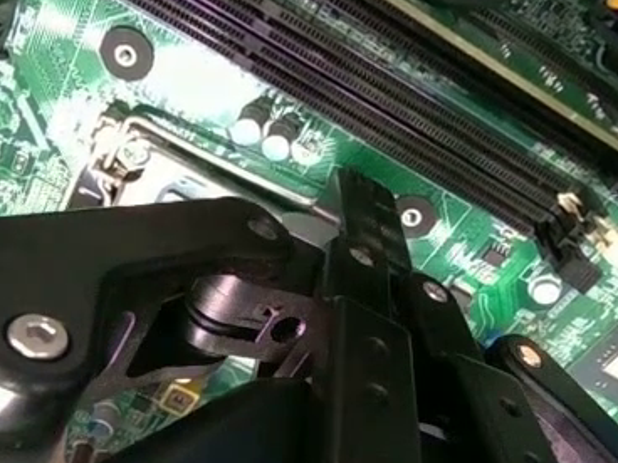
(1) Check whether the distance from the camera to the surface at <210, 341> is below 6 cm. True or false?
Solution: false
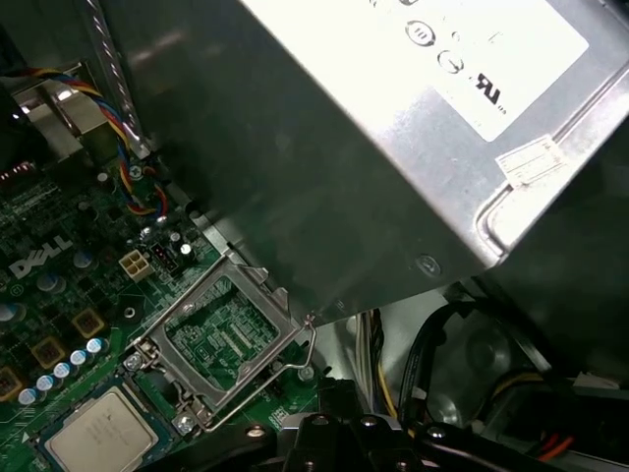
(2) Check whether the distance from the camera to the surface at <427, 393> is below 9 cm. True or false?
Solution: false
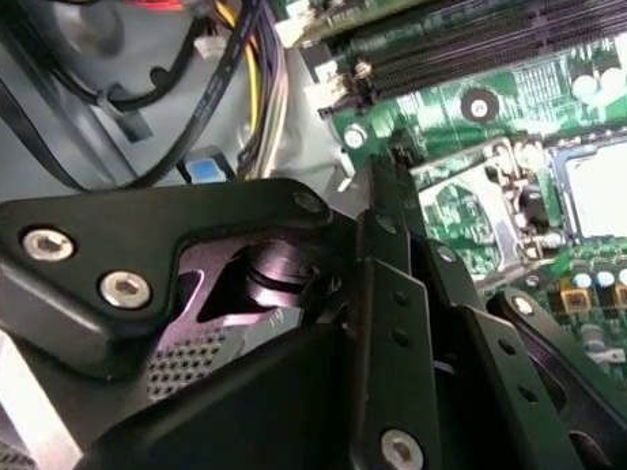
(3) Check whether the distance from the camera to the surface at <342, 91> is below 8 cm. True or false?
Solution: false
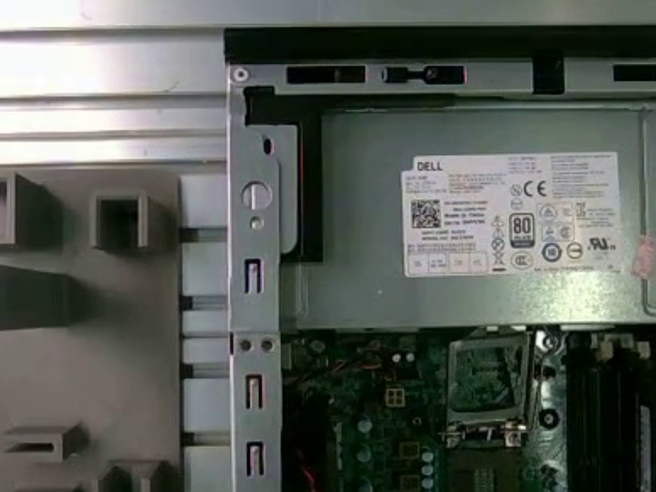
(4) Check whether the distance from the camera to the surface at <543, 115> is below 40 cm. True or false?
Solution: true
